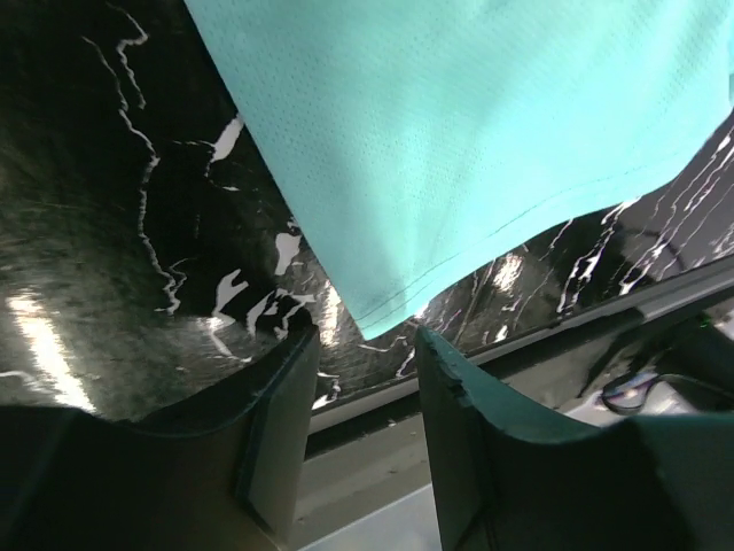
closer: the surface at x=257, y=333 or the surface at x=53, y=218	The surface at x=53, y=218
